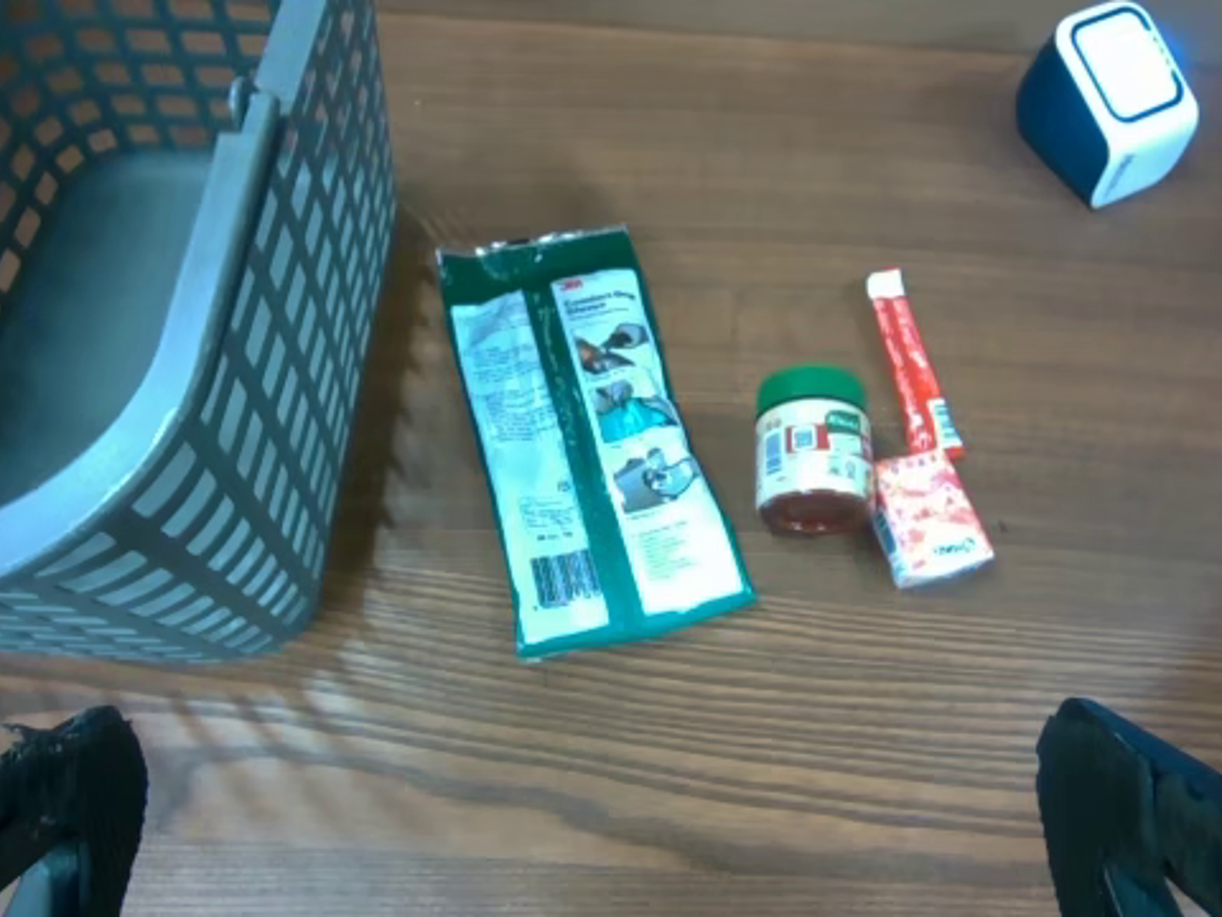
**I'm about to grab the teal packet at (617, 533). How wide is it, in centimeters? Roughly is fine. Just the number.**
12

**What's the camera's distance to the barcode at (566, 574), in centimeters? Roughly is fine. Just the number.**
47

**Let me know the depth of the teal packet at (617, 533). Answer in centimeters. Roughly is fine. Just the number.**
49

